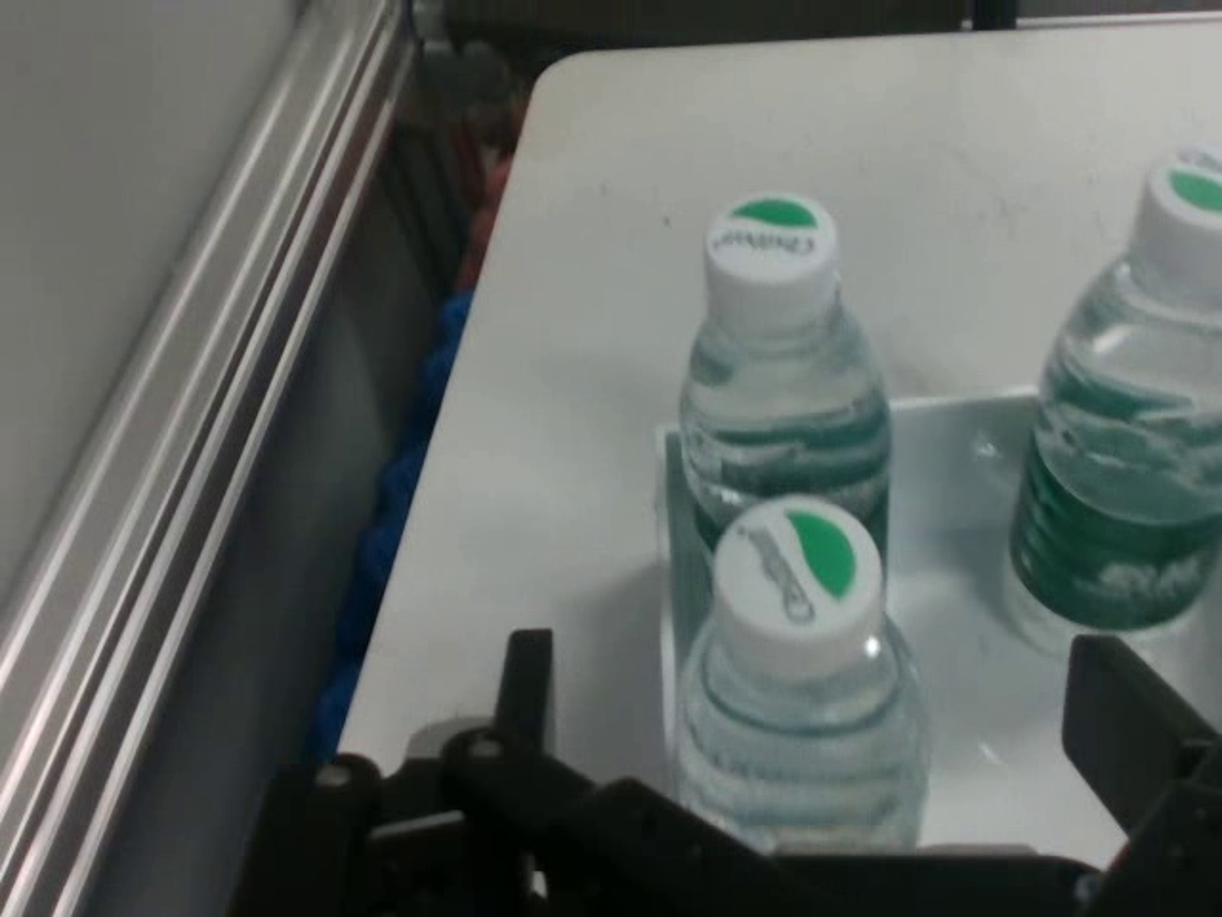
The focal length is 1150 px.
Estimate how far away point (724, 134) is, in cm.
59.9
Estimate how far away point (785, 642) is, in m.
0.22
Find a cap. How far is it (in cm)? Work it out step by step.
Pixel: (795, 562)
Opposite edges: (798, 497), (798, 679)
Span in pixels = 679 − 497 = 182 px
Real span ≈ 3.7 cm
Distance from the camera = focal length × real span / span in pixels = 1150 × 3.7 / 182 = 23.4 cm
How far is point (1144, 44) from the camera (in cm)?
58.7
